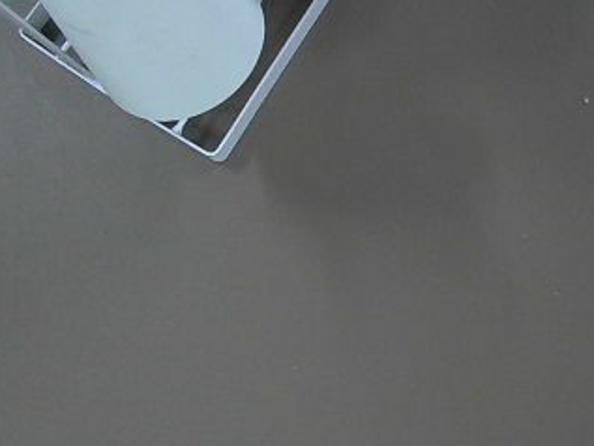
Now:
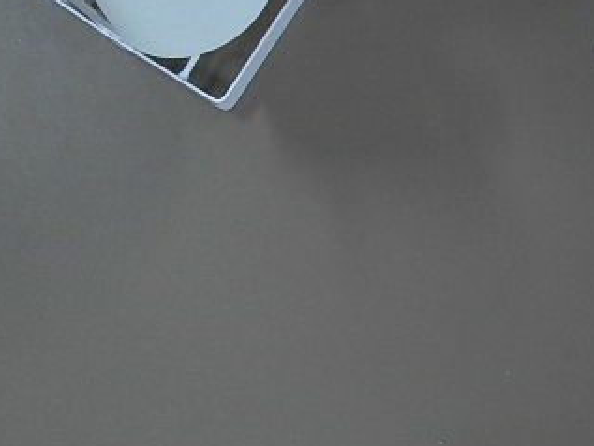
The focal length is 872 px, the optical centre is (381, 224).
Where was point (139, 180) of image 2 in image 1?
[135, 232]
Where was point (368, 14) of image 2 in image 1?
[356, 66]
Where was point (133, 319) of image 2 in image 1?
[130, 370]
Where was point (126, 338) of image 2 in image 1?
[123, 388]
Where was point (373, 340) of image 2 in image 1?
[366, 388]
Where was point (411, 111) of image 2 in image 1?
[400, 161]
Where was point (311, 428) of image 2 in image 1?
out of view
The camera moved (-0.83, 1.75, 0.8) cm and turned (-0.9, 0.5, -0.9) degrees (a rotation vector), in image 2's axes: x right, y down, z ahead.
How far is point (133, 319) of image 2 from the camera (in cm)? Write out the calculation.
Match in image 1: (130, 370)
Lens distortion: small
Corrected for the turn = (130, 370) rotated by (0.9, -0.5, 0.9) degrees = (120, 352)
Shift in y = 352 - 319 = 33 px
Pixels from centre = 352 - 224 = 128 px
Depth = (focal length * move down - pixels from centre * move ahead) / shift = (872 * 1.75 - 128 * 0.8) / 33 = (1526 - 102.4) / 33 = 1423.6 / 33 = 43.1 cm
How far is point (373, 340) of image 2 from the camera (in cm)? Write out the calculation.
Match in image 1: (366, 388)
Lens distortion: small
Corrected for the turn = (366, 388) rotated by (0.9, -0.5, 0.9) degrees = (356, 374)
Shift in y = 374 - 340 = 34 px
Pixels from centre = 374 - 224 = 150 px
Depth = (focal length * move down - pixels from centre * move ahead) / shift = (872 * 1.75 - 150 * 0.8) / 34 = (1526 - 120) / 34 = 1406 / 34 = 41.4 cm
